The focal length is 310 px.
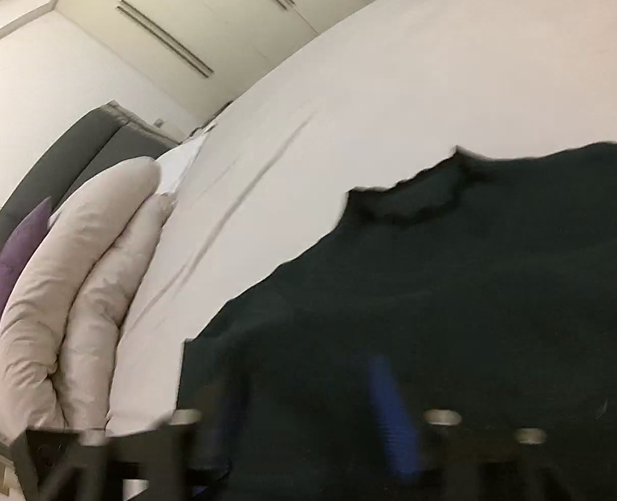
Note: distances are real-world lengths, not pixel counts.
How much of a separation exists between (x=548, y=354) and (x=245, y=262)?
31.7cm

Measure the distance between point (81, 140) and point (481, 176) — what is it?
6.123 feet

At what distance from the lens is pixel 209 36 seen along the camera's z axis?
1689mm

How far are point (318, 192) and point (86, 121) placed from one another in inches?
70.74

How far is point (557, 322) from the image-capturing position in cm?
10.3

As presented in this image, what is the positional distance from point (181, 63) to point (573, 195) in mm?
2435

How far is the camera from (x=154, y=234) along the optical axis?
77.0cm

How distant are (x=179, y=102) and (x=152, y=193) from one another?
1704mm

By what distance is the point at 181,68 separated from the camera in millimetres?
1881

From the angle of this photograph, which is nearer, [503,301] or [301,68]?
[503,301]

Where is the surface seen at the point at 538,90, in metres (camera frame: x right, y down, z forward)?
(0.196, -0.143, 0.187)

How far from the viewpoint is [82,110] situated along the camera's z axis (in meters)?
1.498

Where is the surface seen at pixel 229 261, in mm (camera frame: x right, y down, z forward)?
(-102, 14, 393)

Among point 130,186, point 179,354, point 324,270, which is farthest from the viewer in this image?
point 130,186

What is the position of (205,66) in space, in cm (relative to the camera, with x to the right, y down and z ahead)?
(-73.4, -133.8, 188.8)

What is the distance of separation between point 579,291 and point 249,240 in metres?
0.346

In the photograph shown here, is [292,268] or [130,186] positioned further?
[130,186]

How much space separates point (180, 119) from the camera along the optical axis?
2124 mm

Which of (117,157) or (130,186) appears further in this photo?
(117,157)

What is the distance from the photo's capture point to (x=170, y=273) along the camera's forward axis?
0.547 m

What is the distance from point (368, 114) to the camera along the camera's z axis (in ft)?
1.167

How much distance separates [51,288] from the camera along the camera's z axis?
48.1cm

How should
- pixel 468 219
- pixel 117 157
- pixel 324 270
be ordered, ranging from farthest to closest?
pixel 117 157 > pixel 324 270 > pixel 468 219
